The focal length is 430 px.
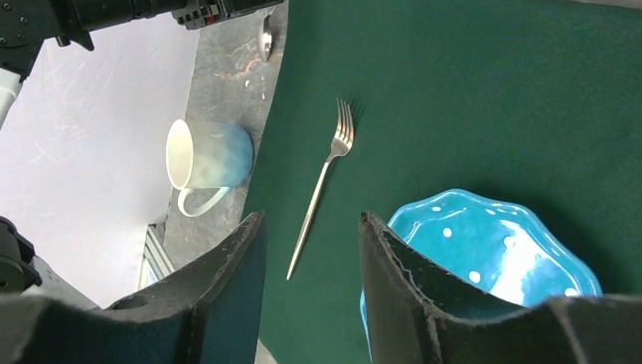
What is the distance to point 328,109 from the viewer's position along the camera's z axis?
444 millimetres

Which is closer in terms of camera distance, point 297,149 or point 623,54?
point 623,54

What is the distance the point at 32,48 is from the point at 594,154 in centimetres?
42.9

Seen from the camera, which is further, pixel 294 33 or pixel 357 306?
pixel 294 33

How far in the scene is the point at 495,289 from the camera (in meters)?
0.300

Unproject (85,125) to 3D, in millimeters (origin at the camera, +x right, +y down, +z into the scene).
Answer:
(-412, -98, 742)

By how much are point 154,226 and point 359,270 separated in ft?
2.015

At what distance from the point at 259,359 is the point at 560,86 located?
47.6cm

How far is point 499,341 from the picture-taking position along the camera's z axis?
0.043 m

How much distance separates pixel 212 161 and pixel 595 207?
406 millimetres

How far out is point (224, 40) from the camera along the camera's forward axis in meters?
0.627

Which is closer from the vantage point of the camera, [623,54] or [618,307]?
[618,307]

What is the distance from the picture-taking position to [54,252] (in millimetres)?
817

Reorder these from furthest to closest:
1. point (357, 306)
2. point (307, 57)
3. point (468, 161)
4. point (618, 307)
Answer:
point (307, 57) > point (357, 306) > point (468, 161) > point (618, 307)

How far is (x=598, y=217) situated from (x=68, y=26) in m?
0.431

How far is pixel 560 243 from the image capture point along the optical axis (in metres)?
0.255

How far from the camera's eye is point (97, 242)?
2.815ft

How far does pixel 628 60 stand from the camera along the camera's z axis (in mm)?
235

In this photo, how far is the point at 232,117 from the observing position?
0.613 meters

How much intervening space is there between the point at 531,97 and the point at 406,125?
107 millimetres

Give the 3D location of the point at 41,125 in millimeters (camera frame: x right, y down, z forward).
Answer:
(-465, -93, 702)

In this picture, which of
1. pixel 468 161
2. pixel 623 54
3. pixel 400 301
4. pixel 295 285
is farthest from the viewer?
pixel 295 285

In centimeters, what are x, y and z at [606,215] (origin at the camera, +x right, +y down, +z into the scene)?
(16.8, 2.0, 25.3)
